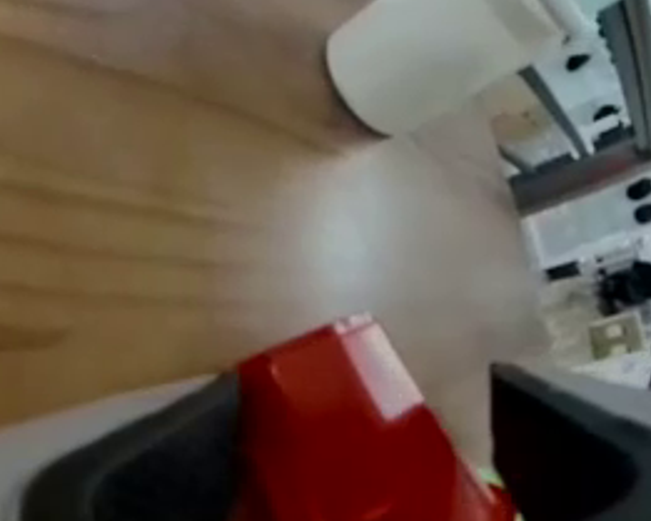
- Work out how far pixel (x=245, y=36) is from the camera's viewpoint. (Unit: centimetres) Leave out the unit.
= 17.2
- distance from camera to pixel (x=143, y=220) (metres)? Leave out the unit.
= 0.121
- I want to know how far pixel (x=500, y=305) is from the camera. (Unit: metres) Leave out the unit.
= 0.301
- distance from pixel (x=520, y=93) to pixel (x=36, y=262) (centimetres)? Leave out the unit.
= 342.1
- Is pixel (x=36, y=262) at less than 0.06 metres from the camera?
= Nope.
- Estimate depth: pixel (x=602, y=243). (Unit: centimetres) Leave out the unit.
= 265.8
